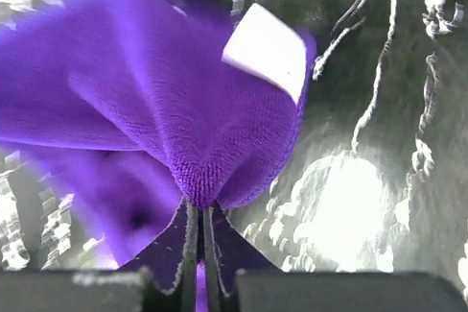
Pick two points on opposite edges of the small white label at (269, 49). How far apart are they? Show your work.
Real size ≈ 4.0 cm
Edges: (235, 30), (305, 69)
Size in pixels = sqrt((305 - 235)^2 + (69 - 30)^2) = 80 px
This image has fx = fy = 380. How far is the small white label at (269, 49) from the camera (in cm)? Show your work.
Distance = focal length * real size / size in pixels = 380 * 4.0 / 80 = 19.0 cm
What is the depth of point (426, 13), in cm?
17.0
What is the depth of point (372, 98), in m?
0.192
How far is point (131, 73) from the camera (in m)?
0.173
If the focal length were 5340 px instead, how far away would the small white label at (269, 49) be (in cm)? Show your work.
Distance = focal length * real size / size in pixels = 5340 * 4.0 / 80 = 267.0 cm
